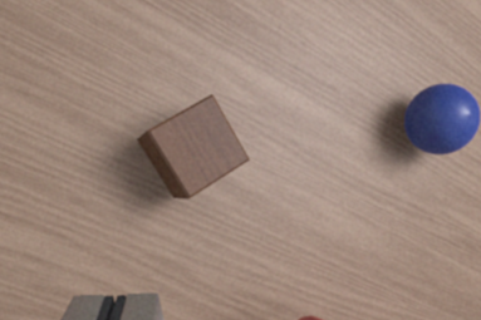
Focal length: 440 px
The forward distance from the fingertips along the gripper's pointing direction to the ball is 5.9 in.
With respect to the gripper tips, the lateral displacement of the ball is 5.7 in to the right.
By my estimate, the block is 7.7 in from the camera.
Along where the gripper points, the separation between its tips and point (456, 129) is 5.8 in.
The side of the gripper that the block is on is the right.
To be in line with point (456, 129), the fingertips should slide 6.0 in to the right.
